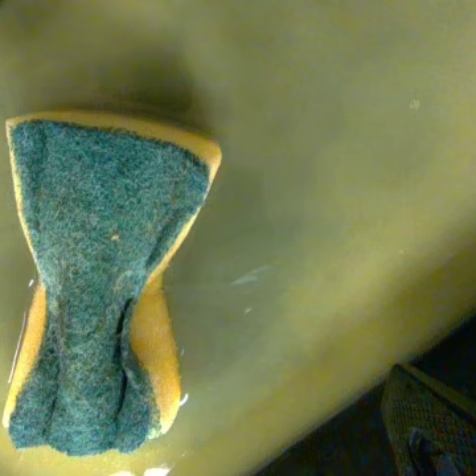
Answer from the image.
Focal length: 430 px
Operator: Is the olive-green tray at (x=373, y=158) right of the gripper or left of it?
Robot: Right
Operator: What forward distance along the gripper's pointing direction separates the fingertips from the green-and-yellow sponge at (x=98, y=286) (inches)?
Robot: 0.9 inches
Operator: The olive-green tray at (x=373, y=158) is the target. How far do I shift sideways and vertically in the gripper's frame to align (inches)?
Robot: Right by 2.5 inches, up by 1.4 inches
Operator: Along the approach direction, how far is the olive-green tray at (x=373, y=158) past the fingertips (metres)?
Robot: 0.060 metres
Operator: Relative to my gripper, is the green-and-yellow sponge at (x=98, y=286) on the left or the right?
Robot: Left
